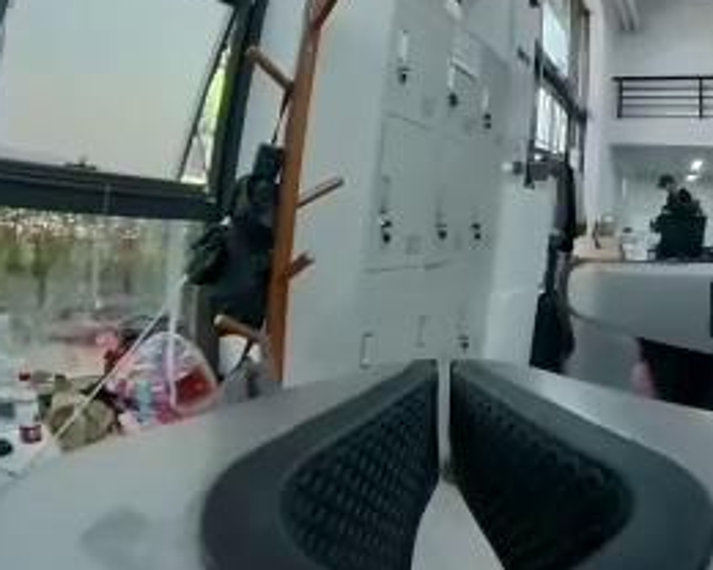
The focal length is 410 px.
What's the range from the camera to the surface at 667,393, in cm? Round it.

16 cm

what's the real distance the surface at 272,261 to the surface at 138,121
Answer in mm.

1121 mm

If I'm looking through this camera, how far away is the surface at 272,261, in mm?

629 mm

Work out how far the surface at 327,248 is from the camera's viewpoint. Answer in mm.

1195 mm

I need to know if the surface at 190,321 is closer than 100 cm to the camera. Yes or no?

no

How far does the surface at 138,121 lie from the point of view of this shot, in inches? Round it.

54 in

